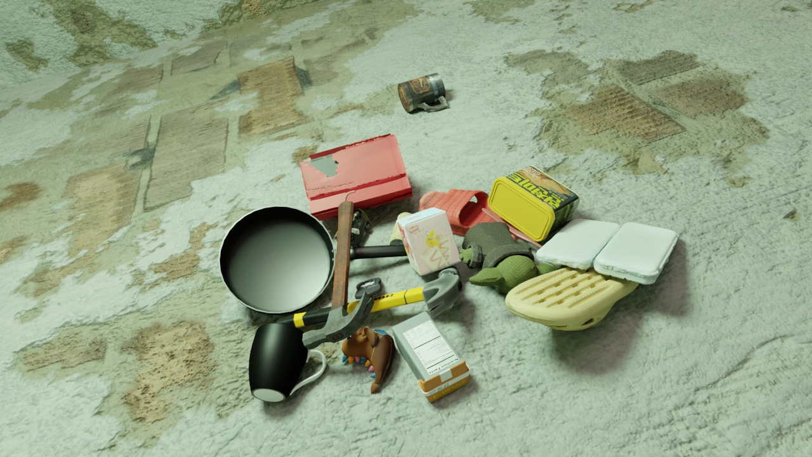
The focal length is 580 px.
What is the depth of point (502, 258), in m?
0.94
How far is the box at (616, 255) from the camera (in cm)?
95.4
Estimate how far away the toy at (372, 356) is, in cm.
90.0
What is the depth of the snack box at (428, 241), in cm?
102.4
